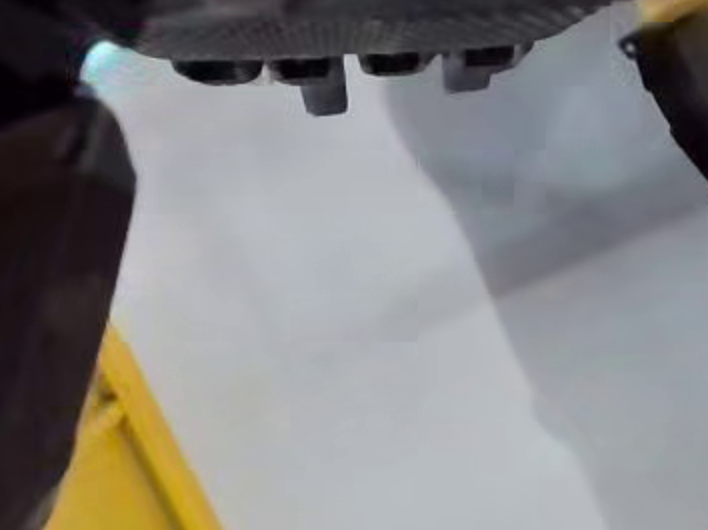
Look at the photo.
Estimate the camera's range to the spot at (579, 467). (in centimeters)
85.0
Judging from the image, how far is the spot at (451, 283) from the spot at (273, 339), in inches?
9.7
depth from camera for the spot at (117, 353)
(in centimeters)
84.8
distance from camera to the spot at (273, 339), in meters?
0.826
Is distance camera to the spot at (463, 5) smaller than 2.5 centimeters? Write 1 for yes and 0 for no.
0
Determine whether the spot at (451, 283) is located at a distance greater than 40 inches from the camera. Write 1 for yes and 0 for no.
0
